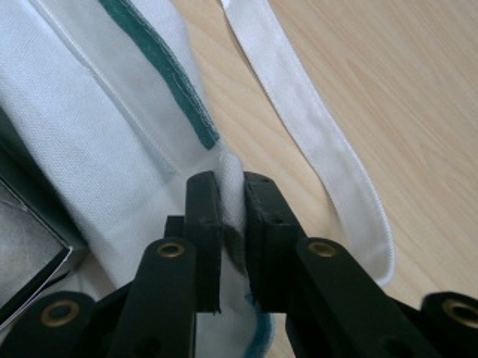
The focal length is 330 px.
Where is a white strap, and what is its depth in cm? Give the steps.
Pixel: (299, 108)
Opposite edges: (297, 145), (335, 124)
Apparent span = √((335 − 297)² + (145 − 124)²) = 43 px
Physical span ≈ 2.6 cm
Distance = focal length × physical span ÷ apparent span = 330 × 2.6 ÷ 43 = 20.0 cm
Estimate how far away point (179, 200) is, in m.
0.142
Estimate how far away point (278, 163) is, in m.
0.180
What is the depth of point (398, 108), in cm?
21.1
